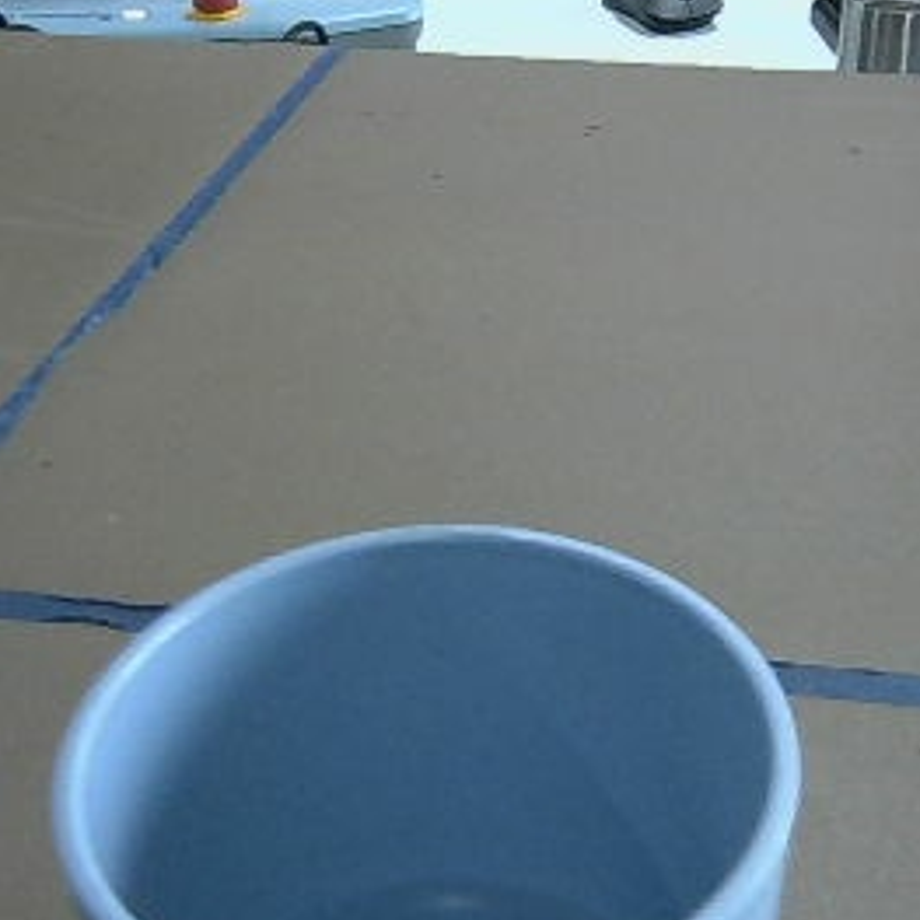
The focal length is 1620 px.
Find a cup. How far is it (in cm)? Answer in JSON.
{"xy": [428, 806], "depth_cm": 21.6}
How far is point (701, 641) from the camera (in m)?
0.19
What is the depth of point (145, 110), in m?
0.65
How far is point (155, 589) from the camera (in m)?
0.37
